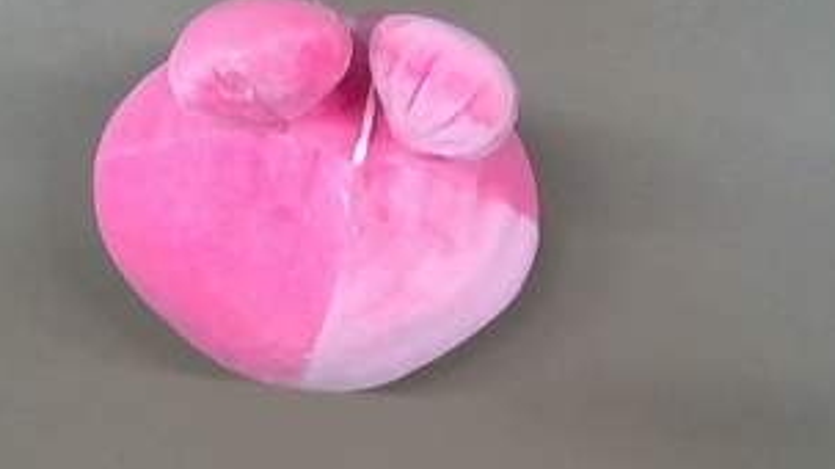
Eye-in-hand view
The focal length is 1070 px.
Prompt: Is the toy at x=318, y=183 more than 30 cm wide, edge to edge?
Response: no

